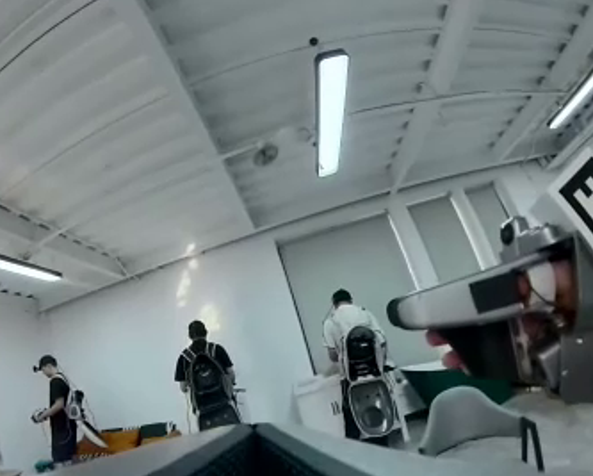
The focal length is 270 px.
Pixel (383,54) is at a depth of six feet.
The distance from pixel (333,196) to pixel (138,393) is eleven feet.
The camera sees pixel (237,327) at a depth of ten feet.
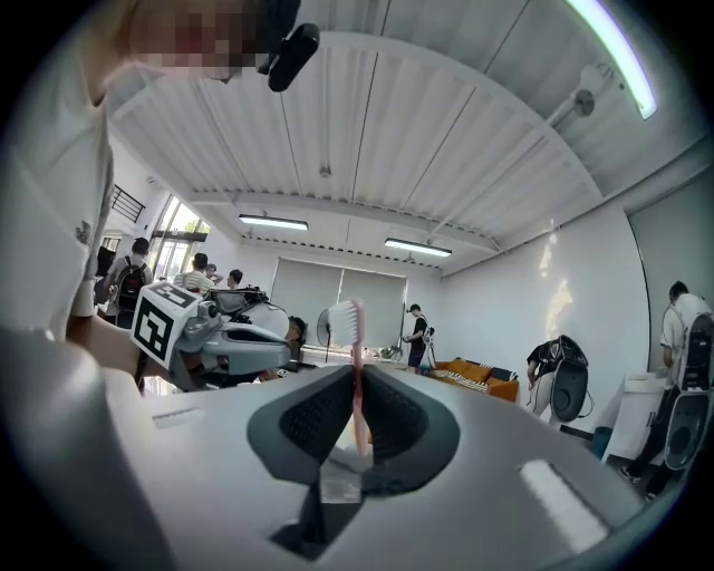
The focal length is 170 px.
Pixel (493,387) is at a depth of six feet.
The distance from pixel (479,336) to pixel (493,387) is four feet.
The camera sees pixel (500,365) at a depth of seven feet.
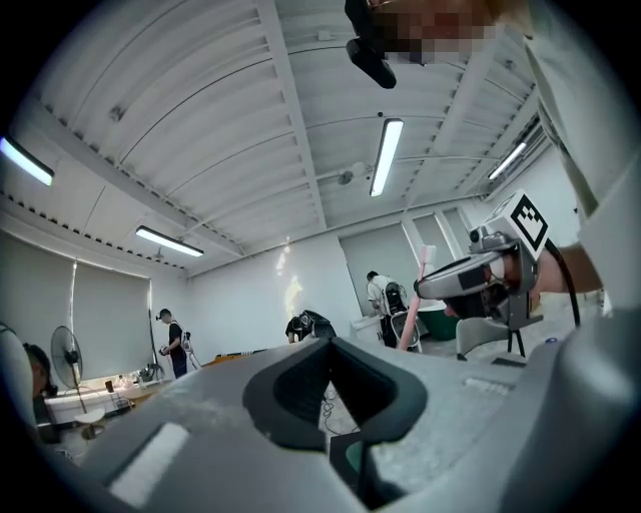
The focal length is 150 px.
Pixel (270,153) is at a depth of four feet.
The distance from pixel (218,263) to pixel (335,173) is ten feet.
The camera sees pixel (248,302) at a depth of ten feet.
